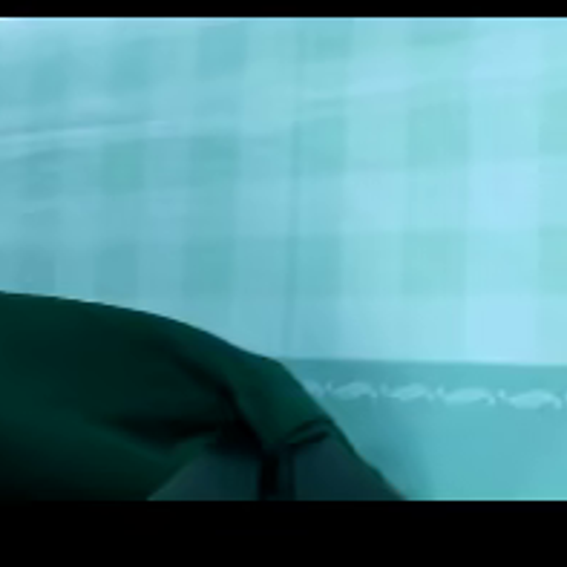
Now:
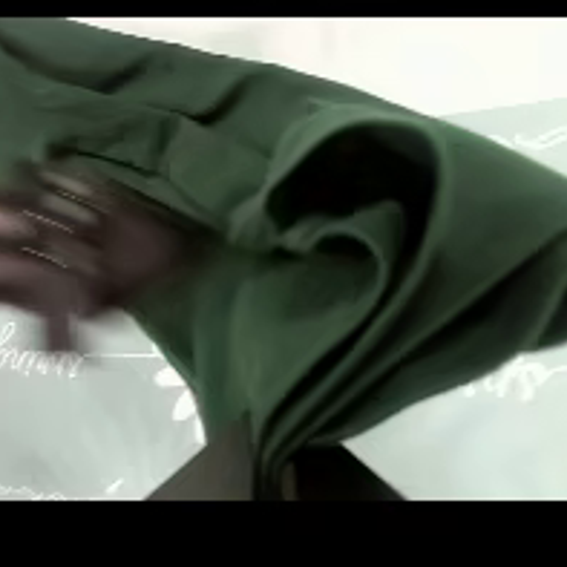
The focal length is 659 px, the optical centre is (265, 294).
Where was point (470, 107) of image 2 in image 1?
[401, 356]
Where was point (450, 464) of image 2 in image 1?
out of view
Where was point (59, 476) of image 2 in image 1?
out of view
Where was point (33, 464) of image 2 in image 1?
out of view
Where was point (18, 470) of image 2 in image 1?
out of view
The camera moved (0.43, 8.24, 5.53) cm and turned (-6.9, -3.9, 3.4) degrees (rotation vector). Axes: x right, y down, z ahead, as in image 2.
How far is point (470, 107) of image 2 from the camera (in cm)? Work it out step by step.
Same point in image 1: (401, 356)
Lens distortion: small
With the camera's turn undone = (401, 356) rotated by (6.9, 3.9, -3.4) degrees = (449, 267)
Parallax in y = 267 - 107 = 160 px
Pixels from centre = 267 - 294 = -27 px
Depth = (focal length * move down - pixels from centre * move ahead) / parallax = (659 * 8.24 - (-27) * 5.53) / 160 = (5430.16 - (-149.31)) / 160 = 5579.47 / 160 = 34.9 cm
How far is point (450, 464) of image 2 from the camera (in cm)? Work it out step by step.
Same point in image 1: out of view, so can't triangulate
Depth ~ 36.8 cm
